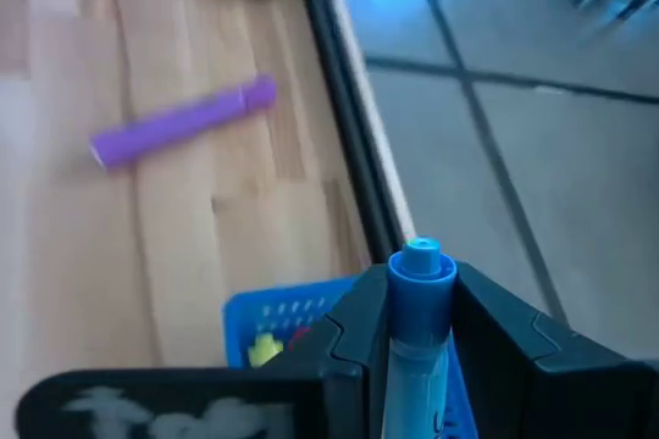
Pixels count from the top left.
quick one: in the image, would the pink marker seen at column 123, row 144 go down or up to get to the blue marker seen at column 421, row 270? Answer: down
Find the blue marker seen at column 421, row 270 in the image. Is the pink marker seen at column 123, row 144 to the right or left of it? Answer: left
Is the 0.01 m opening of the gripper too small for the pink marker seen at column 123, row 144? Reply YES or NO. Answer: YES.
